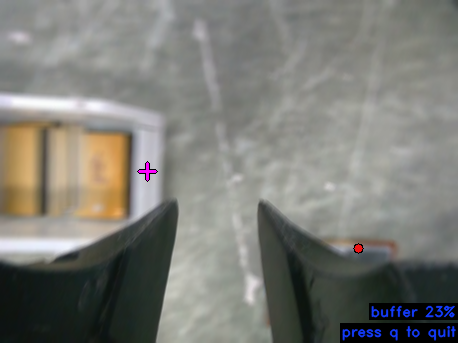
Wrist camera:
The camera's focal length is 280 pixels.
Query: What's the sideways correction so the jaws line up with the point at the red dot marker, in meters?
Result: 0.155 to the right
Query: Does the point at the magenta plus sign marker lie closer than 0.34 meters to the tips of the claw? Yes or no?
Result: yes
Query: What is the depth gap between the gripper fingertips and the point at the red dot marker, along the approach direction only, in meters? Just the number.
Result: 0.068
